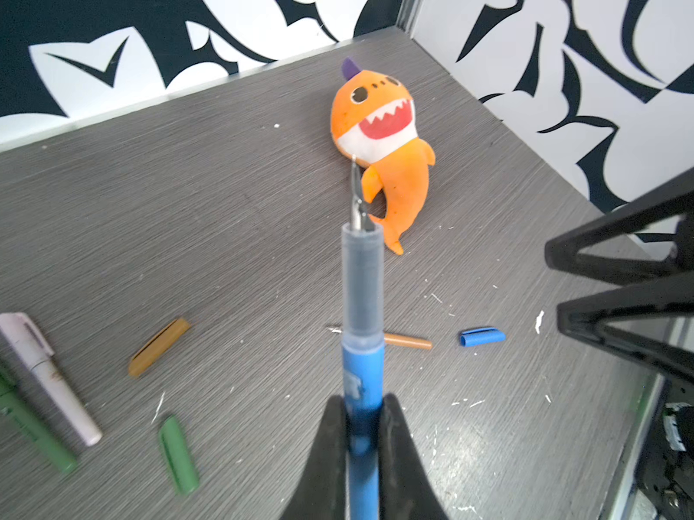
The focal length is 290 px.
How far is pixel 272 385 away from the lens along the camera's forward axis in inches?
11.89

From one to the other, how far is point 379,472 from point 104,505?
0.296 m

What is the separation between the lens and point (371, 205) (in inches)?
16.21

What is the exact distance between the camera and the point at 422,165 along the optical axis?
1.250 feet

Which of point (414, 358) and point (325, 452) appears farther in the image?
point (414, 358)

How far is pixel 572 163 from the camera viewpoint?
1.823 ft

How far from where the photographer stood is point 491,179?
0.484 meters

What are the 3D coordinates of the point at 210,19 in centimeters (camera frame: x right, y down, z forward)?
(-19.6, -32.4, 41.5)

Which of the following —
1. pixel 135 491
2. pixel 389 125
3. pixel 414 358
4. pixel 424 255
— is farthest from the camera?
pixel 424 255

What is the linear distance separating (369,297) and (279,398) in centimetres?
26.6

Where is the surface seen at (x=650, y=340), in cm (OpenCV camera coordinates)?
(12.3, 3.0, 11.2)

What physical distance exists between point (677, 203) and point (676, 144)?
20.45 inches

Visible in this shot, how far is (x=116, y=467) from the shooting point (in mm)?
258

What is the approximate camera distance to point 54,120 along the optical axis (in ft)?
1.269

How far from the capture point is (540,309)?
1.303 feet

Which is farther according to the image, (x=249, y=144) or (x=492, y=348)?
(x=249, y=144)

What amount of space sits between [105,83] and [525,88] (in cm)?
70.4

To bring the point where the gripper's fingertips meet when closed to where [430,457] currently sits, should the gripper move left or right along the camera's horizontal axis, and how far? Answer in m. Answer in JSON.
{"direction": "right", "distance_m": 0.083}

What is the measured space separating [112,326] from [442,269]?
1.233ft

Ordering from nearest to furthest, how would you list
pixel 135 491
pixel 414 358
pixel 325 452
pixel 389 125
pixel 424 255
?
pixel 325 452 < pixel 135 491 < pixel 414 358 < pixel 389 125 < pixel 424 255

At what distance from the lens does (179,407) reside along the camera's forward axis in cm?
28.1

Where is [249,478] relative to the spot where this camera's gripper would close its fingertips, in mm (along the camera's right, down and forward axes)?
(-90, 134, 174)

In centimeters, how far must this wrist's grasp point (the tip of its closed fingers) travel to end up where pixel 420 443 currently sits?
25.7

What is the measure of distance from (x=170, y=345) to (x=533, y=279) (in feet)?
1.524

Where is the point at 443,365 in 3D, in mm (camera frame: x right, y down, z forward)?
(114, 116, 341)

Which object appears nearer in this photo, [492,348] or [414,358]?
[414,358]

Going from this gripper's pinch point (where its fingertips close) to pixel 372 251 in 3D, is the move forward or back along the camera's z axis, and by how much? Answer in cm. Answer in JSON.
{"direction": "back", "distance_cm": 2.8}
